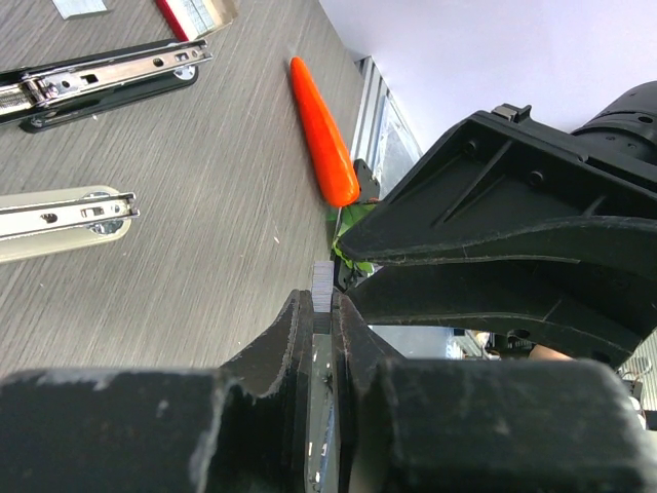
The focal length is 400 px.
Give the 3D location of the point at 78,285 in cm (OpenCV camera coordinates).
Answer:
(-15.3, 2.2, 24.3)

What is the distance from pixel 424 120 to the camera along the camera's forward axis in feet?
2.565

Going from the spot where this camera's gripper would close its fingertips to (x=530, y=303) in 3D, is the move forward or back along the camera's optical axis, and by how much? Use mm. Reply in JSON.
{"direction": "forward", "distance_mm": 25}

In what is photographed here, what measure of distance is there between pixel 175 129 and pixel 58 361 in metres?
0.184

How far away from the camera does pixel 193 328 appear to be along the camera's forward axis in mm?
312

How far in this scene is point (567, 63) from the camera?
0.643m

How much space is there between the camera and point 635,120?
0.614 ft

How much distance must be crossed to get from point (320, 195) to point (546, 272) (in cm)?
33.7

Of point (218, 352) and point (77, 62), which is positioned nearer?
point (77, 62)

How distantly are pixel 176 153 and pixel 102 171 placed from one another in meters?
0.064

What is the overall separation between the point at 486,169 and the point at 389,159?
1.804 ft

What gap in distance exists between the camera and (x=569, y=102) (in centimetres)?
70.7

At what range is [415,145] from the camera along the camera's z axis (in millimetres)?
816

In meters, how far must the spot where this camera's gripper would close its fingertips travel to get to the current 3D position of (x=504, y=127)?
0.101

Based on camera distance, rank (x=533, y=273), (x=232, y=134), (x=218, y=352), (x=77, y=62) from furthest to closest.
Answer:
(x=232, y=134) → (x=218, y=352) → (x=77, y=62) → (x=533, y=273)

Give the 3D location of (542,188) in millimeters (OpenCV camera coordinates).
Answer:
(83, -23, 156)

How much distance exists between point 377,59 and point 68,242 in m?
0.589

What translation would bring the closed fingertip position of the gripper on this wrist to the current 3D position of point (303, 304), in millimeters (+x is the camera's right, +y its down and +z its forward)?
(-5, -1, -25)

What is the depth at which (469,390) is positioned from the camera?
0.033m

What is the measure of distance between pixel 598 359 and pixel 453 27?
59.1 cm

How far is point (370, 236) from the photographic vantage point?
151 mm

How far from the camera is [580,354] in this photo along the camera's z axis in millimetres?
177

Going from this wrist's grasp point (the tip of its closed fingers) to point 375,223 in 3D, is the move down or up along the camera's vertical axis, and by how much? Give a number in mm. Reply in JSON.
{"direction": "up", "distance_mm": 28}

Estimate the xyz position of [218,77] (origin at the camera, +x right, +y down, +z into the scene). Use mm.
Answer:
(-101, -155, 364)

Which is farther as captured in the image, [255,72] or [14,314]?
[255,72]

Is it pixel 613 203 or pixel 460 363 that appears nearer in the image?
pixel 460 363

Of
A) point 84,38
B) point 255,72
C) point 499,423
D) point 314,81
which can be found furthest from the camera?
point 314,81
